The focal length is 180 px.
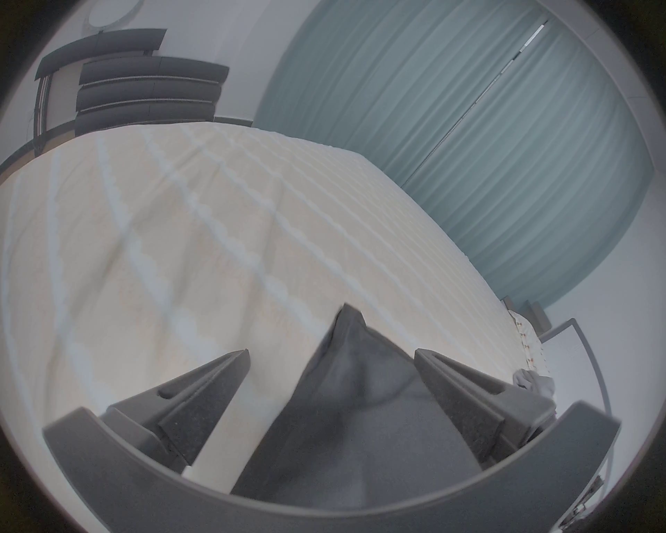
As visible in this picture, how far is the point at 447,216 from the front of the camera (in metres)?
1.171

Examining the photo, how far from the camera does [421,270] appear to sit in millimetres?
364

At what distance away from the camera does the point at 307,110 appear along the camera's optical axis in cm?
128.7

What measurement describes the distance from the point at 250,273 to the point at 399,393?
0.179 m

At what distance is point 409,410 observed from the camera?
14.1cm

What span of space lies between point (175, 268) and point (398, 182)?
4.689 feet

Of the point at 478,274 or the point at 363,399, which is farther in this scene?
the point at 478,274

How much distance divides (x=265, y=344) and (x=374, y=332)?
112mm

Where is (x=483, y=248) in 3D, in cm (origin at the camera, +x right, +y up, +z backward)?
(116.2, 14.0, -113.1)

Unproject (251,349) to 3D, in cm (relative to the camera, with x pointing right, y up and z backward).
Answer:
(-5.7, -5.8, -11.3)

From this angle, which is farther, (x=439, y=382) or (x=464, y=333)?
(x=464, y=333)

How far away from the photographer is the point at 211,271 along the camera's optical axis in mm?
129

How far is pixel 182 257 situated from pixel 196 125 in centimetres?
34.7

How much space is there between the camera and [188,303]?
0.105 meters

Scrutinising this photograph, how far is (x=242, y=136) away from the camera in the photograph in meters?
0.317

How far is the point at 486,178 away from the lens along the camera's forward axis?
3.027 feet

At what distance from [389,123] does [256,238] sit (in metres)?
1.440

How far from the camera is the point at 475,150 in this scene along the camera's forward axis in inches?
34.49

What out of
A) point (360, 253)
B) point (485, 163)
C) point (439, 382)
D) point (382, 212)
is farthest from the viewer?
point (485, 163)

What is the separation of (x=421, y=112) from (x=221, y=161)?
1.395 meters

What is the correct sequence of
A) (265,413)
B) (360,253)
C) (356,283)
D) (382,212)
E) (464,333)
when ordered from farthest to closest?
(382,212)
(464,333)
(360,253)
(356,283)
(265,413)

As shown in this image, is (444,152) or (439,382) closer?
(439,382)

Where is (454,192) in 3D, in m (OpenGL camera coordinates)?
(0.866, 0.528, -1.074)
